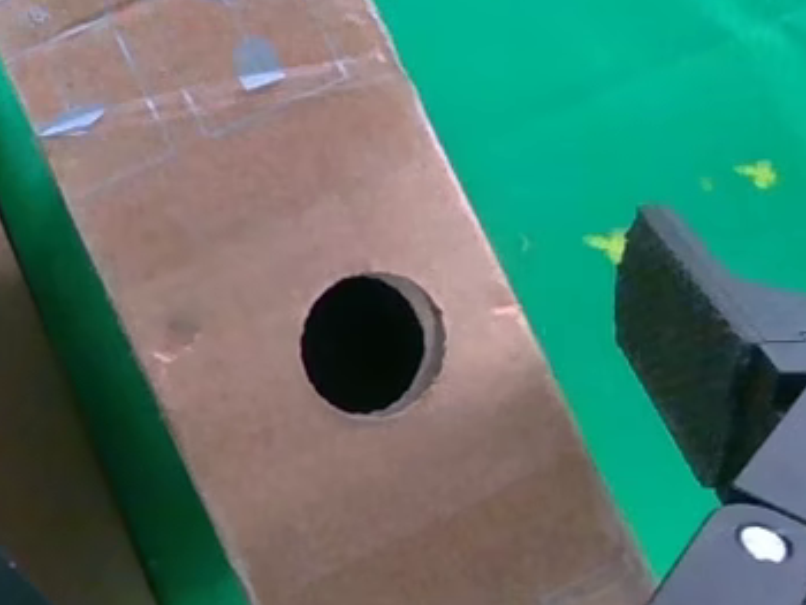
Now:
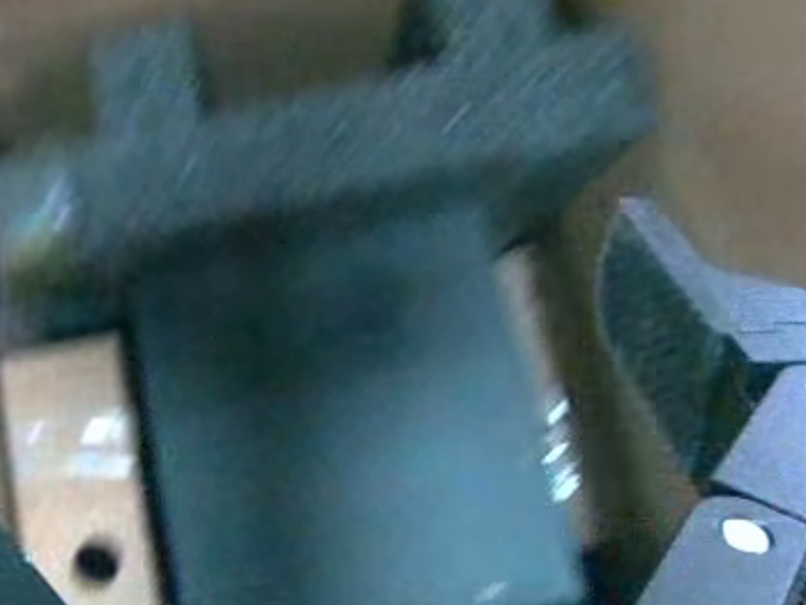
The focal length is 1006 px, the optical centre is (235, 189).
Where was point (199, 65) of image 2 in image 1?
out of view
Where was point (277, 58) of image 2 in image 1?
out of view
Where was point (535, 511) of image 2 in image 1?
out of view
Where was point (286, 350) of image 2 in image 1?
out of view
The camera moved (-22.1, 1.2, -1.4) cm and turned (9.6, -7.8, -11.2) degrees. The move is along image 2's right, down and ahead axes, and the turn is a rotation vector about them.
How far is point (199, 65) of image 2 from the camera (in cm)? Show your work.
Same point in image 1: out of view, so can't triangulate
Estimated depth ≈ 40.5 cm
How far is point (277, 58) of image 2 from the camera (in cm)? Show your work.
Same point in image 1: out of view, so can't triangulate
Estimated depth ≈ 43.2 cm
